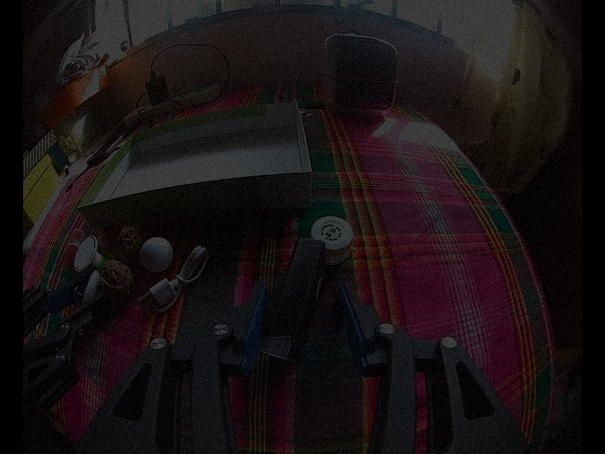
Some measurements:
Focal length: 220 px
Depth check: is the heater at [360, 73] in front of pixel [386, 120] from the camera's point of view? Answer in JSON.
{"value": true}
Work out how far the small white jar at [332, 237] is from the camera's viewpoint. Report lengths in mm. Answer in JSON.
{"value_mm": 129}
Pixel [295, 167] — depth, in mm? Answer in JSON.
{"value_mm": 199}
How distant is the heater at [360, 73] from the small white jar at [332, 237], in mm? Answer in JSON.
{"value_mm": 251}
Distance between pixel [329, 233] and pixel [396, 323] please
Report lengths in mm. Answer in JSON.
{"value_mm": 71}
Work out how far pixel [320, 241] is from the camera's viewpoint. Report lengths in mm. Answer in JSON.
{"value_mm": 120}
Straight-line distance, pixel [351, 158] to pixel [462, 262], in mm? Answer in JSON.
{"value_mm": 148}
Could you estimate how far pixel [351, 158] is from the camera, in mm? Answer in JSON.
{"value_mm": 213}
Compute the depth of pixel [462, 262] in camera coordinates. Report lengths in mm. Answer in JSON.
{"value_mm": 137}
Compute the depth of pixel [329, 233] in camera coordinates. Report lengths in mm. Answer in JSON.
{"value_mm": 131}
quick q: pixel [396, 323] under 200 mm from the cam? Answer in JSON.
{"value": true}
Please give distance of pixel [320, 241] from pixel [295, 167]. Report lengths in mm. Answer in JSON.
{"value_mm": 105}
